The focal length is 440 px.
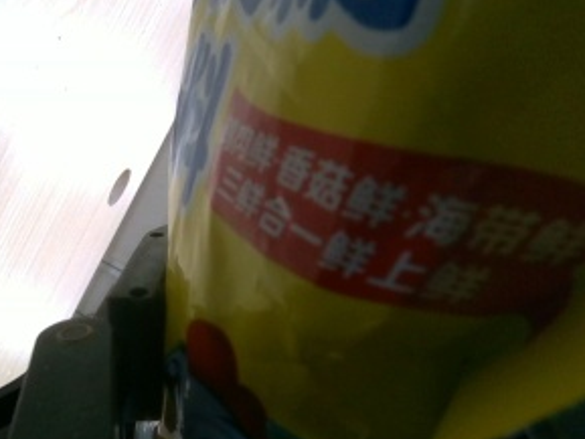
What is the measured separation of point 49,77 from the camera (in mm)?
259

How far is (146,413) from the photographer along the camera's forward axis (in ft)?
0.273

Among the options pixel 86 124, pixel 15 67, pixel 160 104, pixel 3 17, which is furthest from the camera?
pixel 160 104

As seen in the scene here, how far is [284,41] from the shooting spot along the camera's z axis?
5.2cm

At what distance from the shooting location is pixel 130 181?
0.544m

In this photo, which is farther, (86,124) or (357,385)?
(86,124)

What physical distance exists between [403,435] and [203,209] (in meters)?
0.042

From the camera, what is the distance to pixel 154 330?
83 millimetres

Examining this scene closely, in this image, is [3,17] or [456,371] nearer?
[456,371]

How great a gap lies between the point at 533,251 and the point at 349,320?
2.2 centimetres

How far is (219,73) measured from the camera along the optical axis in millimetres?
63

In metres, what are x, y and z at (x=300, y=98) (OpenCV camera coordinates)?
(0.001, -0.014, 0.051)

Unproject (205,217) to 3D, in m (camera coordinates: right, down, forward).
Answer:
(-0.013, 0.000, 0.065)

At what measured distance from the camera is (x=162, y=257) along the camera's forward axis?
9.7 cm

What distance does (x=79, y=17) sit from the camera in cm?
26.2

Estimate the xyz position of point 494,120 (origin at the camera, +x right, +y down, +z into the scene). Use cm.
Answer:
(2.0, -1.0, 4.7)

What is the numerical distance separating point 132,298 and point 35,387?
0.026m

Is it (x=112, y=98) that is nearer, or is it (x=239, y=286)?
(x=239, y=286)

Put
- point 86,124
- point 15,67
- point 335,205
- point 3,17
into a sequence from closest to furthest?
point 335,205
point 3,17
point 15,67
point 86,124

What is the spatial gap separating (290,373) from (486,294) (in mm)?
27

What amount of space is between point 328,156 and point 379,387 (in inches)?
1.23

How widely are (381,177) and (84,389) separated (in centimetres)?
5.0

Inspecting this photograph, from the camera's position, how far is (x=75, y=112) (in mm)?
314
